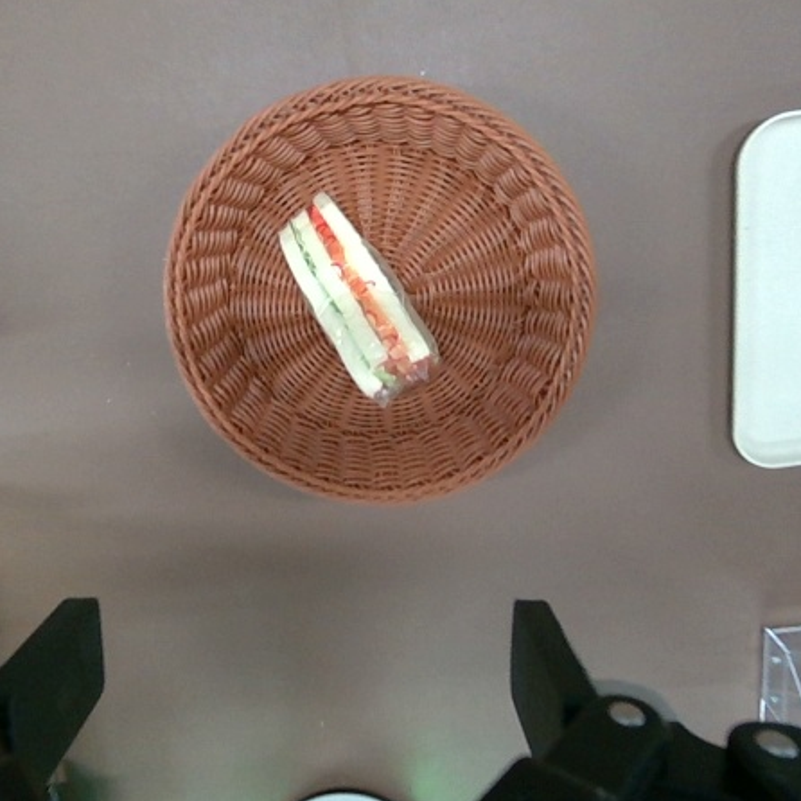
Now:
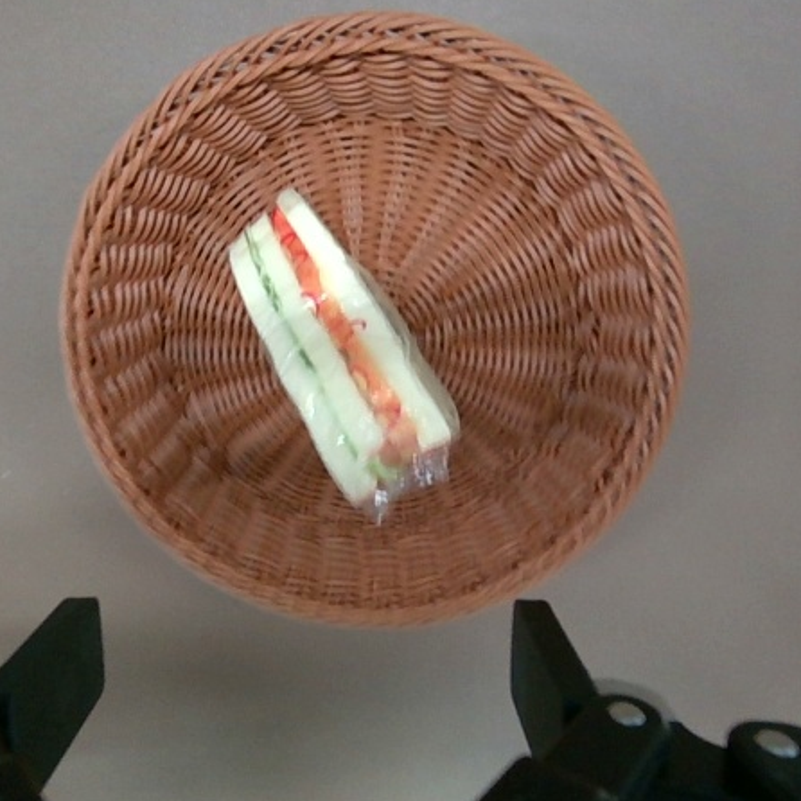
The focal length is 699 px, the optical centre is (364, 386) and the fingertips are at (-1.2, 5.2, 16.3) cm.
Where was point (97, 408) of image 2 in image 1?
[187, 345]
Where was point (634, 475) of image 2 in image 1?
[562, 392]
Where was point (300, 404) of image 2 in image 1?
[332, 335]
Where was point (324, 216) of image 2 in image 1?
[345, 211]
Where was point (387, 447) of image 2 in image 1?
[388, 360]
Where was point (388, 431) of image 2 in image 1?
[390, 350]
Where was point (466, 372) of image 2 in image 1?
[445, 322]
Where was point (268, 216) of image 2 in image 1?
[306, 211]
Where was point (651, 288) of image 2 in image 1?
[569, 261]
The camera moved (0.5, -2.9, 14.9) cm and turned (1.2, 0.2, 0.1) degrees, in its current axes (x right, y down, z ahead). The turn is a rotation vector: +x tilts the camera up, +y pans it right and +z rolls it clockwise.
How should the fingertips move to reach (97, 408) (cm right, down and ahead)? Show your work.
Same point in image 1: (187, 345)
Lens distortion: small
Without the rotation = (187, 345) rotated by (-1.2, -0.2, -0.1) degrees = (185, 360)
Disparity in x = 185 - 97 = 88 px
Pixels from centre = 185 - 364 = -179 px
Depth = (focal length × move right - pixels from centre × move ahead) / disparity = (699 × 0.5 - (-179) × 14.9) / 88 = (349.5 - (-2667.1)) / 88 = 3016.6 / 88 = 34.3 cm
Right of the camera = (x - centre x) × depth / focal length = (97 - 364) × 34.3 / 699 = -13.1 cm
Down from the camera = (y - centre y) × depth / focal length = (408 - 386) × 34.3 / 699 = 1.1 cm
Offset = (right, down, depth) - fingertips = (-13.1, 1.1, 34.3) - (-1.2, 5.2, 16.3) = (-11.9, -4.1, 18.0) cm
Is that point where the fingertips would close? no
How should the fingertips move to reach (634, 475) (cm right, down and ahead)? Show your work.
Same point in image 1: (562, 392)
Lens distortion: small
Without the rotation = (562, 392) rotated by (-1.2, -0.2, -0.1) degrees = (559, 406)
Disparity in x = 559 - 634 = -75 px
Pixels from centre = 559 - 364 = 195 px
Depth = (focal length × move right - pixels from centre × move ahead) / disparity = (699 × 0.5 - 195 × 14.9) / (-75) = (349.5 - 2905.5) / (-75) = -2556 / (-75) = 34.1 cm
Right of the camera = (x - centre x) × depth / focal length = (634 - 364) × 34.1 / 699 = 13.2 cm
Down from the camera = (y - centre y) × depth / focal length = (475 - 386) × 34.1 / 699 = 4.3 cm
Offset = (right, down, depth) - fingertips = (13.2, 4.3, 34.1) - (-1.2, 5.2, 16.3) = (14.4, -0.9, 17.8) cm
Is that point where the fingertips would close? no
